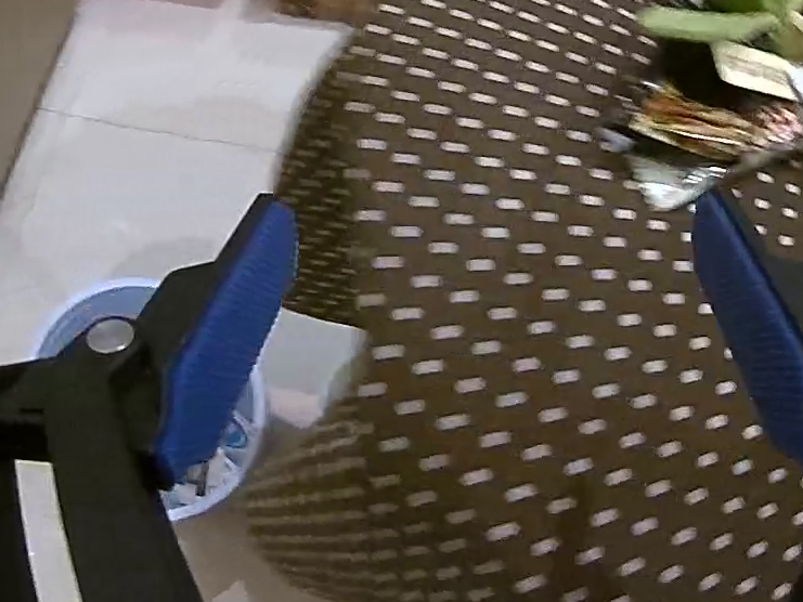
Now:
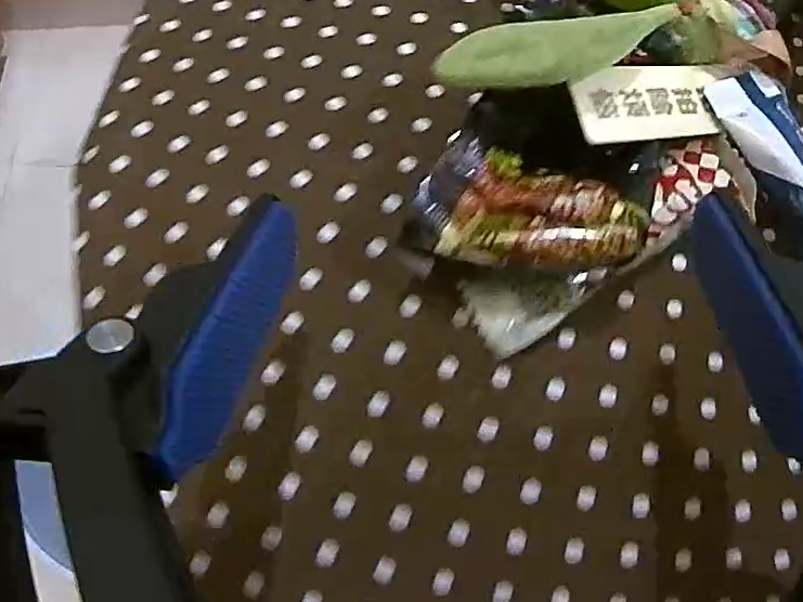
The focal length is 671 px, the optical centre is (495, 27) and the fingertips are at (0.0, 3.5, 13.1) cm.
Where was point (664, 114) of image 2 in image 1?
[765, 79]
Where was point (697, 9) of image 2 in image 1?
[789, 20]
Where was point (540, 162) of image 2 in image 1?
[686, 94]
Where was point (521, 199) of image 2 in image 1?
[678, 110]
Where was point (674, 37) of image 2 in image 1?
[772, 37]
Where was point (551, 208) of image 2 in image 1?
[696, 118]
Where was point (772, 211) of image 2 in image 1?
out of view
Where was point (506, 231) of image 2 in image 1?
[673, 124]
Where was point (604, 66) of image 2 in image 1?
[730, 41]
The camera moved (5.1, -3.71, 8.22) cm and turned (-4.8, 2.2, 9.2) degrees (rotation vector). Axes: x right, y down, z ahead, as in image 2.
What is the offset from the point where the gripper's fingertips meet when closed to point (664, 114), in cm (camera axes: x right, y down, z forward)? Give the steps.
In image 1: (765, 79)
Lens distortion: significant, but it mostly cancels in the depth
With the camera's turn undone = (765, 79) rotated by (4.8, -2.2, -9.2) degrees = (736, -19)
Parallax in y = -19 - 114 = -133 px
Pixels from centre = -19 - 27 = -46 px
Depth = (focal length * move down - pixels from centre * move ahead) / parallax = (671 * (-3.71) - (-46) * 8.22) / (-133) = (-2489.41 - (-378.12)) / (-133) = -2111.29 / (-133) = 15.9 cm
Right of the camera = (x - centre x) * depth / focal length = (664 - 495) * 15.9 / 671 = 4.0 cm
Down from the camera = (y - centre y) * depth / focal length = (114 - 27) * 15.9 / 671 = 2.1 cm
Offset = (right, down, depth) - fingertips = (4.0, 2.1, 15.9) - (0.0, 3.5, 13.1) = (4.0, -1.4, 2.8) cm
Between the fingers? no
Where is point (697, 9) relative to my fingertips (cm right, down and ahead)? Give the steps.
In image 1: (789, 20)
Lens distortion: significant, but it mostly cancels in the depth
With the camera's turn undone = (789, 20) rotated by (4.8, -2.2, -9.2) degrees = (752, -80)
Parallax in y = -80 - 9 = -89 px
Pixels from centre = -80 - 27 = -107 px
Depth = (focal length * move down - pixels from centre * move ahead) / parallax = (671 * (-3.71) - (-107) * 8.22) / (-89) = (-2489.41 - (-879.54)) / (-89) = -1609.87 / (-89) = 18.1 cm
Right of the camera ≈ 5.6 cm
Down from the camera ≈ -0.5 cm
Offset = (right, down, depth) - fingertips = (5.6, -0.5, 18.1) - (0.0, 3.5, 13.1) = (5.6, -4.0, 5.0) cm
Between the fingers? no
